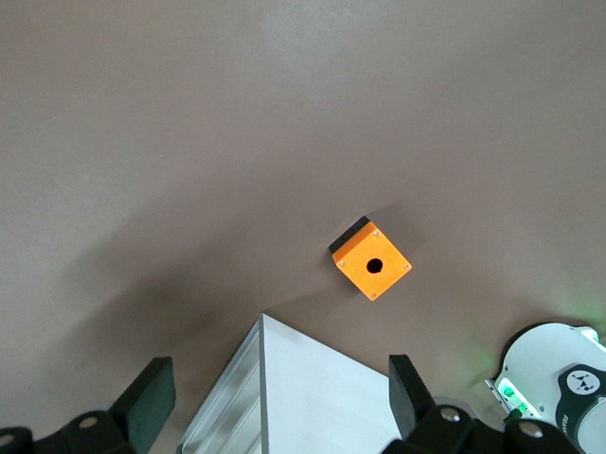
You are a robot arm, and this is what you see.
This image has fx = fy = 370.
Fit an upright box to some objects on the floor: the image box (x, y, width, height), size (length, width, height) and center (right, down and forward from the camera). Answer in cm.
orange cube: [329, 217, 83, 84]; [8.3, 7.1, 6.1]; [8.7, 3.8, 50.1] cm

